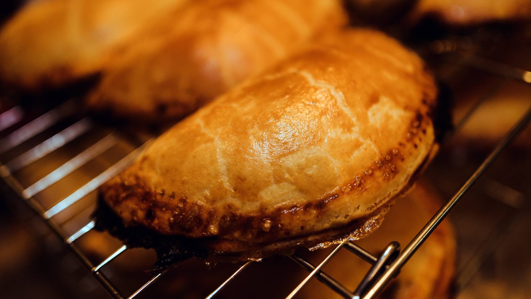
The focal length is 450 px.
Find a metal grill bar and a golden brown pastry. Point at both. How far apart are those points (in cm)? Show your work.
Metal grill bar: pixel (93, 184), depth ≈ 25.9 cm
Golden brown pastry: pixel (289, 151), depth ≈ 18.2 cm
Difference in the image plane ≈ 11.1 cm
Depth difference = 25.9 − 18.2 = 7.7 cm
Straight-line distance = √(difference in the image plane² + depth difference²) = √(11.1² + 7.7²) = 13.5 cm
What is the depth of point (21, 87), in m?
0.282
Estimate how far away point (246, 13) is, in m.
0.269
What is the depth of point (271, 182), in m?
0.180
